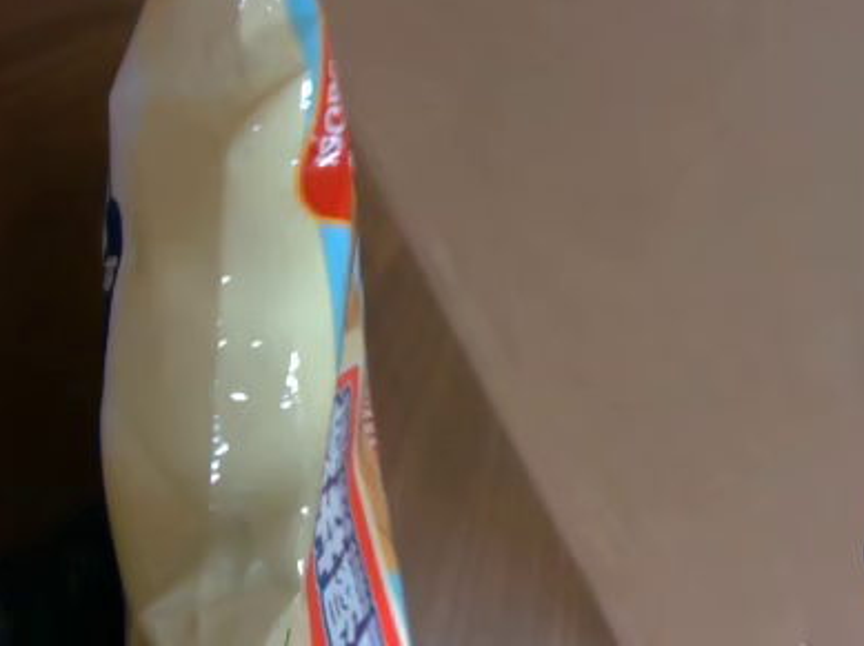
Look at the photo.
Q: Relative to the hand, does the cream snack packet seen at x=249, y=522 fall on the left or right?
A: Left.
